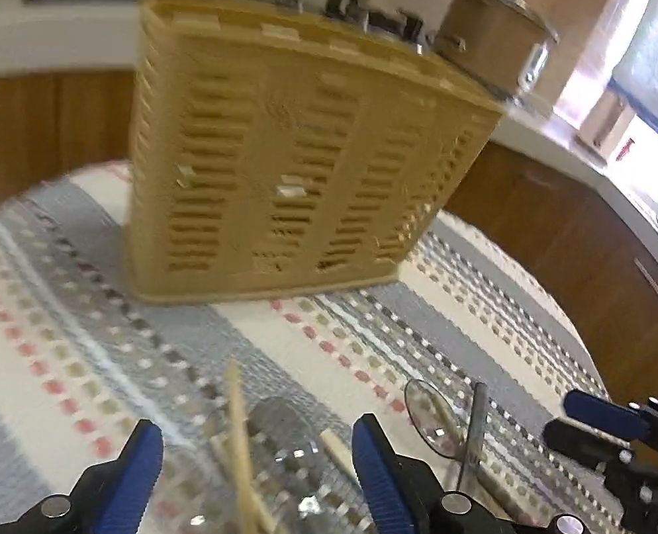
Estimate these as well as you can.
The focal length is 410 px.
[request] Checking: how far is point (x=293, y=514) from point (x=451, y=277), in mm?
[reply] ~230 mm
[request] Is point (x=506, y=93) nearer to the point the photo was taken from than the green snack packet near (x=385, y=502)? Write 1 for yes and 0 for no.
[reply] I can't see the green snack packet here.
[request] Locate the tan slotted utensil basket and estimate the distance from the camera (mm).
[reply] (x=294, y=165), 172 mm
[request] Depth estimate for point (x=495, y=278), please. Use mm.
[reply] ~357 mm
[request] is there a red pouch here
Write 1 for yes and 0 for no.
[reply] 0
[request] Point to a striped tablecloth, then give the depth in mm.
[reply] (x=28, y=350), 152 mm
